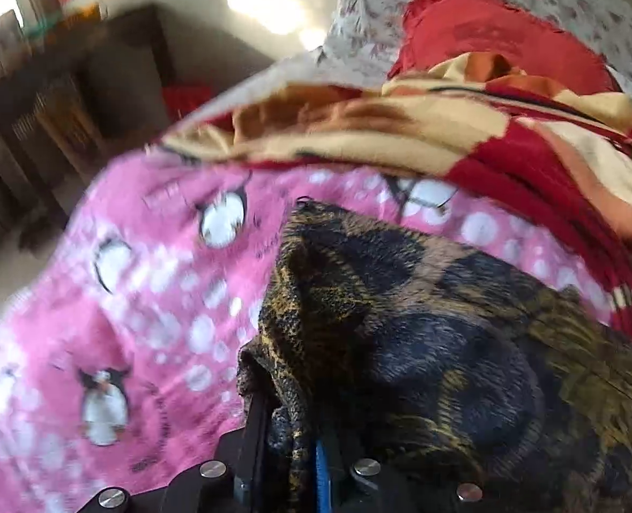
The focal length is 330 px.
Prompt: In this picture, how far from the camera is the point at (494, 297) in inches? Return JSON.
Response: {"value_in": 4.3}

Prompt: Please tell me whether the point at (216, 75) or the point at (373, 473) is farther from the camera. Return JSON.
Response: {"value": "point at (216, 75)"}

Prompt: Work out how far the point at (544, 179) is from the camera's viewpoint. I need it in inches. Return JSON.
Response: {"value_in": 6.4}

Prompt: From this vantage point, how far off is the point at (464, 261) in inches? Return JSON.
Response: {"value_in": 4.6}

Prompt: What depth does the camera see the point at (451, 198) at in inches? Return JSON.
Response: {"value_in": 6.9}

